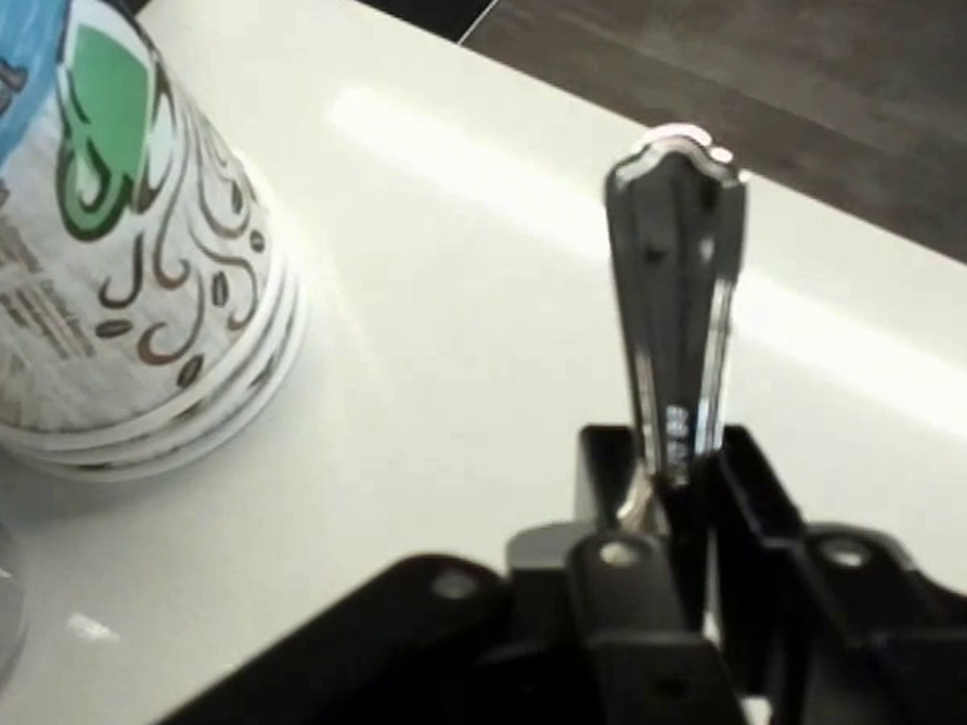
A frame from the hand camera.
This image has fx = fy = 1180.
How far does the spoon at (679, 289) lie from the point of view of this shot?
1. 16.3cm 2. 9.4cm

1

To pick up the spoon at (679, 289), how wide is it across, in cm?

1.6cm

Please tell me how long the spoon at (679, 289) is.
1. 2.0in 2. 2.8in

1

